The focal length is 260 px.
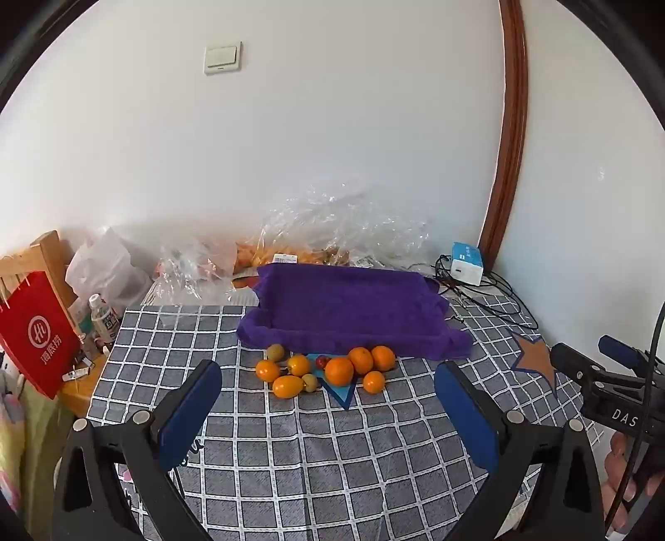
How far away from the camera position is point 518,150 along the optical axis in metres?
0.51

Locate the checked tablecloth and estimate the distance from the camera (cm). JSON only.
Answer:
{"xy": [290, 457], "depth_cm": 24.6}

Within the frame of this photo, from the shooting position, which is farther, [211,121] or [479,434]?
[211,121]

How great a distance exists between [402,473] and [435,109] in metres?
0.76

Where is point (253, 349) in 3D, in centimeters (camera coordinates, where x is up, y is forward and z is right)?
(-9.6, 38.5, -11.9)

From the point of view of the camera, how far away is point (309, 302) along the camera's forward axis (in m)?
0.49

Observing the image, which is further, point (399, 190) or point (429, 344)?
point (399, 190)

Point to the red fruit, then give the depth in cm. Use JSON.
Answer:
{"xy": [321, 361], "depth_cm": 35.9}

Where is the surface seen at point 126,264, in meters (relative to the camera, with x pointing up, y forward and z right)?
(0.062, 0.497, -0.510)

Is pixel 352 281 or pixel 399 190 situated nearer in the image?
pixel 352 281

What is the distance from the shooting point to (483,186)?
0.63 m

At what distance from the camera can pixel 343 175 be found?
58.5 centimetres

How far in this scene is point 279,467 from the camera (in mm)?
235

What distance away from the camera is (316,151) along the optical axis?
545 mm

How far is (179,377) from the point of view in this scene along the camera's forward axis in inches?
12.52

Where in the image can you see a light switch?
(222,58)

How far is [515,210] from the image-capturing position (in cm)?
59.6

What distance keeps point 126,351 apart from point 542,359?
79.0cm

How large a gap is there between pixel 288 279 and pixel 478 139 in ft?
2.16

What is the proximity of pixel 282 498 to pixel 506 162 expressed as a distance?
2.962 ft

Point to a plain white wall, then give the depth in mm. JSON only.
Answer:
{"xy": [332, 145], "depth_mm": 542}
